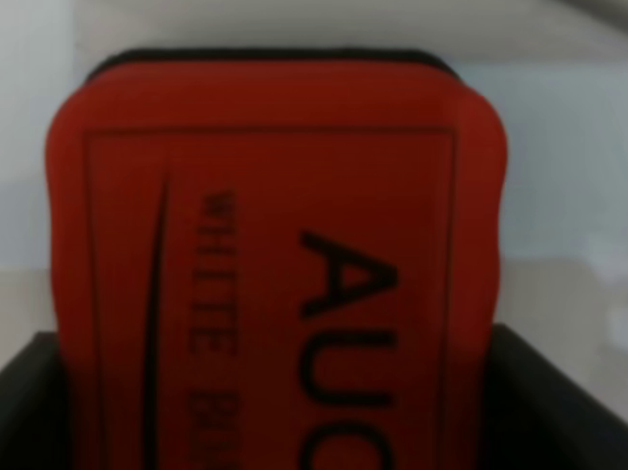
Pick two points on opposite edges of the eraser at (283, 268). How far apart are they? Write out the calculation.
Real span ~ 5.8 cm
Opposite edges: (51, 268), (499, 268)
Span in pixels = 499 - 51 = 448 px
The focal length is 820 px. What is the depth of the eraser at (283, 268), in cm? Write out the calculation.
Depth = focal length * real span / span in pixels = 820 * 5.8 / 448 = 10.6 cm
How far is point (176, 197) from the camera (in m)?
0.104
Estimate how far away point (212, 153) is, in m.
0.103
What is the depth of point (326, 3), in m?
0.111
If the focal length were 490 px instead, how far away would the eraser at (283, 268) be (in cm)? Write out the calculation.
Depth = focal length * real span / span in pixels = 490 * 5.8 / 448 = 6.3 cm
